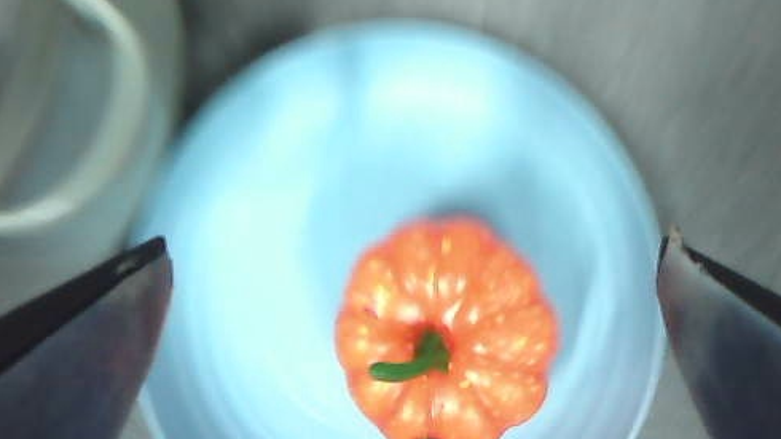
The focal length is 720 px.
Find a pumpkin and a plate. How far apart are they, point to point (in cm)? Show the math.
Pumpkin: at (443, 350), depth: about 22.4 cm
Plate: at (262, 265), depth: about 29.4 cm
Offset in the image plane: about 7.2 cm
Depth offset = 29.4 - 22.4 = 7.0 cm
Total distance = sqrt(offset in the image plane^2 + depth offset^2) = sqrt(7.2^2 + 7.0^2) = 10.0 cm
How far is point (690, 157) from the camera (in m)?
0.29
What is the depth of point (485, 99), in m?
0.30
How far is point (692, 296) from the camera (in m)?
0.12
